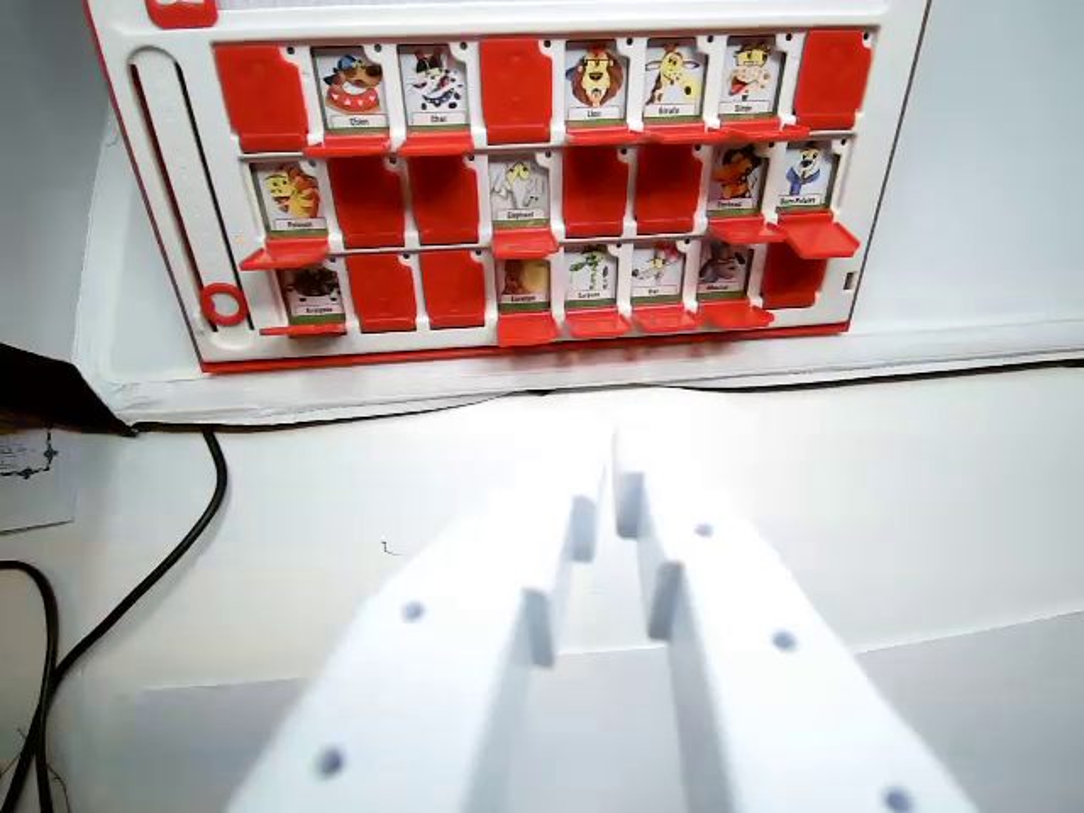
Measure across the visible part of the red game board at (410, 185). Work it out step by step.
True size ~ 31.4 cm
Edge pixels: (143, 185), (881, 185)
Size in pixels = 881 - 143 = 738 px
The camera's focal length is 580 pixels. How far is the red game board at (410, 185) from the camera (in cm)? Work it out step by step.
Depth = focal length * true size / size in pixels = 580 * 31.4 / 738 = 24.7 cm
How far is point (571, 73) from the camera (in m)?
0.234
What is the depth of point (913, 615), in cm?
27.2
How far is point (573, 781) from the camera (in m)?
0.239
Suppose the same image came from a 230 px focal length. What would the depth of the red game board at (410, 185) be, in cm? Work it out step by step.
Depth = focal length * true size / size in pixels = 230 * 31.4 / 738 = 9.8 cm
